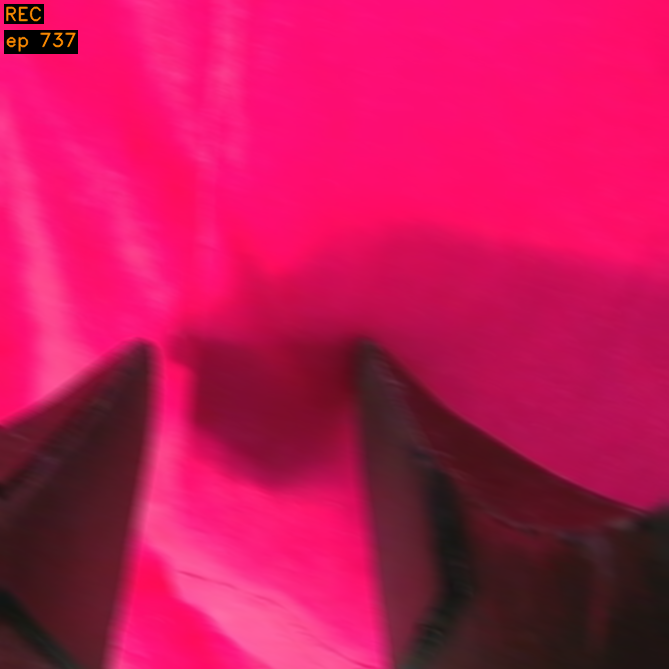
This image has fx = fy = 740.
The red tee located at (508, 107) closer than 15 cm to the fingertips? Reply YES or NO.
YES

